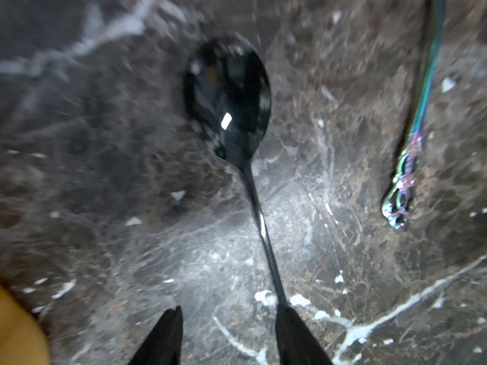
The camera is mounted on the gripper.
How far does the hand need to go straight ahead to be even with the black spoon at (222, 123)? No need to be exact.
Approx. 0.04 m.
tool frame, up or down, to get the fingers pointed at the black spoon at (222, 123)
Up.
